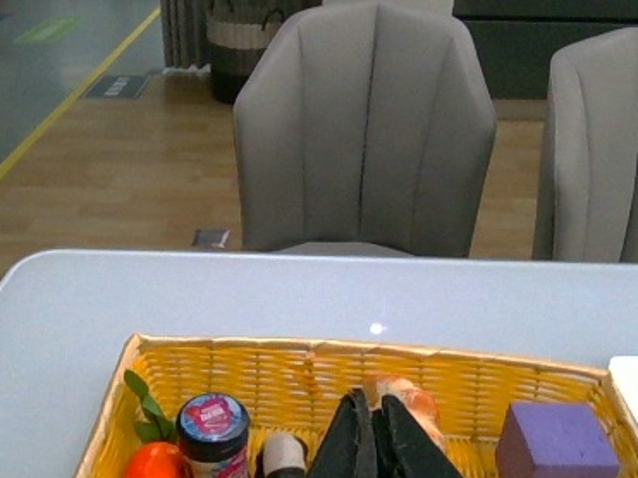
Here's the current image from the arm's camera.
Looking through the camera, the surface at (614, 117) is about 0.99 m away.
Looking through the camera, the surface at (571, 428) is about 0.47 m away.
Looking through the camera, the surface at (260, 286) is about 0.76 m away.
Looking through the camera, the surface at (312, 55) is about 1.07 m away.
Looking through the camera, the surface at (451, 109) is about 1.04 m away.
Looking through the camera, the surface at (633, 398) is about 0.59 m away.
